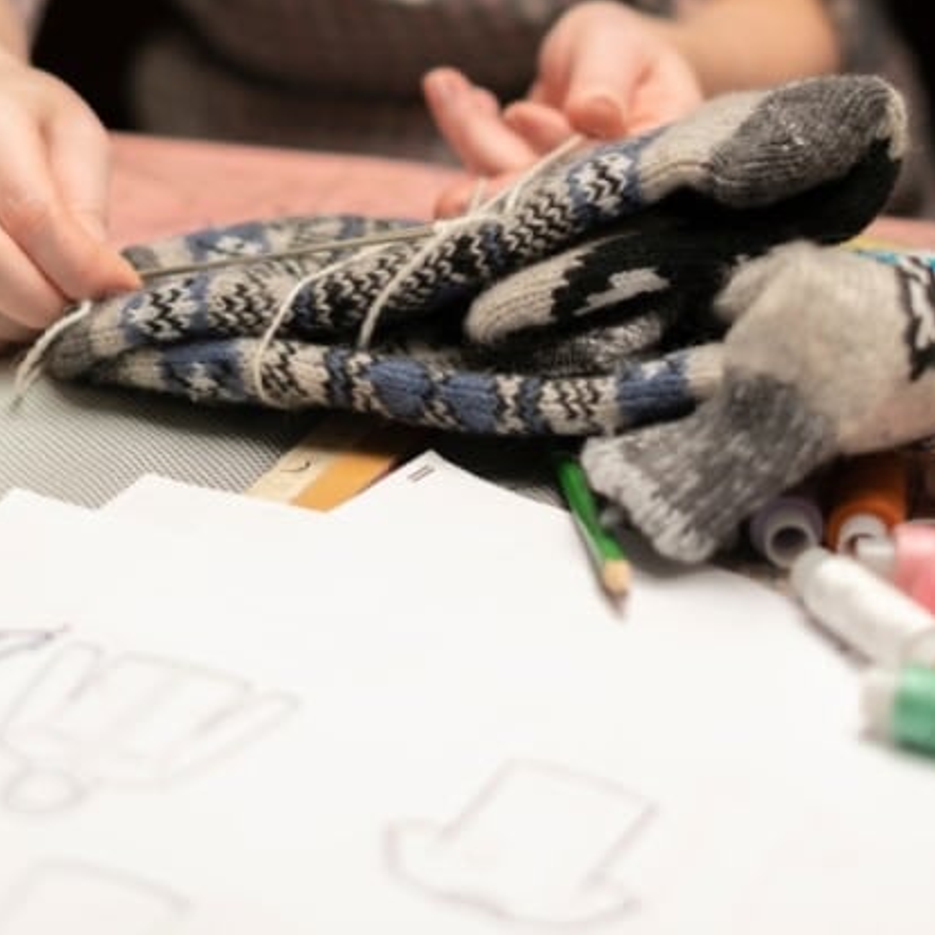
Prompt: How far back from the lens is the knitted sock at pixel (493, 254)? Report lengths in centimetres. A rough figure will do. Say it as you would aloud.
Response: Seventy-six centimetres

